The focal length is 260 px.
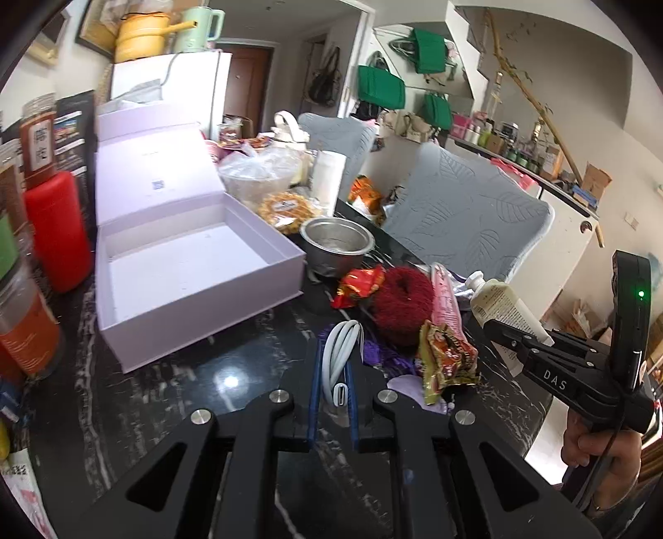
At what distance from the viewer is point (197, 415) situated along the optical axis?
63 mm

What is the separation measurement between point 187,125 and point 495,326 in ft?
2.00

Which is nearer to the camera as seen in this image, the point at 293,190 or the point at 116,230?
the point at 116,230

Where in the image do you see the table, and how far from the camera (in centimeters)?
[165, 394], 17.0 centimeters

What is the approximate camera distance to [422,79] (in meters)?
1.77

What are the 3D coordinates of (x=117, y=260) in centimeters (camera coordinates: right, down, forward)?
(-31.0, -2.9, 27.5)

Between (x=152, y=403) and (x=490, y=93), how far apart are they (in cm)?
240.5

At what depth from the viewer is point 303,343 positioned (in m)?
0.25

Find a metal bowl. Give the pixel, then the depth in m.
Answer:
(337, 240), 0.378 m

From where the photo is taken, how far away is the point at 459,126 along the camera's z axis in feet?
4.51

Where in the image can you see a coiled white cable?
[340,353]

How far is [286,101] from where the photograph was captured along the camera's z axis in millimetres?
2715

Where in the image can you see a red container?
[57, 232]

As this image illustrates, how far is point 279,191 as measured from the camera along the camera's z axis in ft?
1.35

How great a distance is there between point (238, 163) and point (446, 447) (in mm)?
461

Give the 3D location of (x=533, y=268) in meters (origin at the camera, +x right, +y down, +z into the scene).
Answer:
(1.217, -0.074, 1.167)

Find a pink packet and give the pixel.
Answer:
(445,299)

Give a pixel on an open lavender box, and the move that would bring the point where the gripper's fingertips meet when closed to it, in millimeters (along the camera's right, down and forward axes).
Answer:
(187, 265), offset (-191, -54, 171)

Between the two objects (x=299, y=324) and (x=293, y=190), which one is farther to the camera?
(x=293, y=190)

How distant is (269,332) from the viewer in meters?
0.25

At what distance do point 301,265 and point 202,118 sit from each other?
97.4cm

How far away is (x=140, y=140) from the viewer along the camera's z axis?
1.065ft
